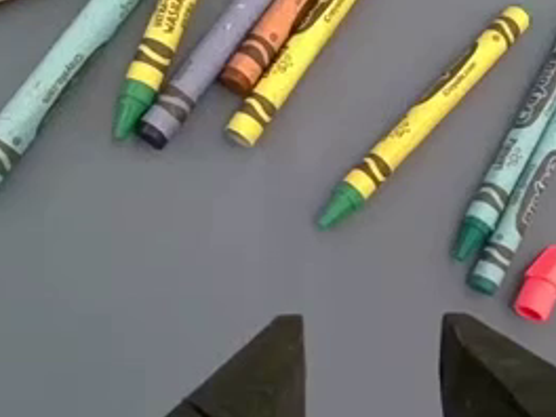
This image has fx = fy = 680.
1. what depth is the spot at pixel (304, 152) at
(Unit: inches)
Roughly 7.4 in from the viewpoint.
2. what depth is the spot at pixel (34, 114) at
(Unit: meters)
The camera is 0.161 m from the spot at pixel (34, 114).
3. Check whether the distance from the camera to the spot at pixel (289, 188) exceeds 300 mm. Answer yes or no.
No
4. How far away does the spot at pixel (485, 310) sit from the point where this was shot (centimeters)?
Maybe 20.2 cm.
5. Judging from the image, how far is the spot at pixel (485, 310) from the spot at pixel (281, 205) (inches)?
Just about 2.8 in.
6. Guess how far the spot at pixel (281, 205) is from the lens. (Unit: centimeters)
About 18.5 cm from the camera.
